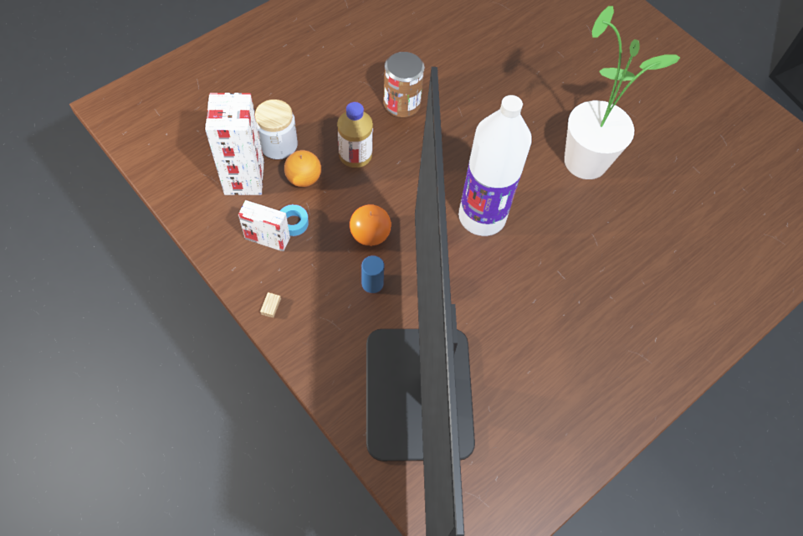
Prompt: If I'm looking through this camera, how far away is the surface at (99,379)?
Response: The camera is 1.85m from the surface at (99,379).

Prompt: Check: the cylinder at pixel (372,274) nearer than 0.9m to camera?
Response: no

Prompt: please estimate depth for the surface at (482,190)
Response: About 1.25m from the camera.

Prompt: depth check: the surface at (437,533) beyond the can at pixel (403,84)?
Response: no

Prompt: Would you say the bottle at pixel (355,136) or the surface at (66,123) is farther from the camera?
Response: The farther one is the surface at (66,123).

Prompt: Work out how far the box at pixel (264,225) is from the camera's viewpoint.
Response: It's 1.27m away.

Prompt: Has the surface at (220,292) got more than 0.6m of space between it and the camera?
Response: yes

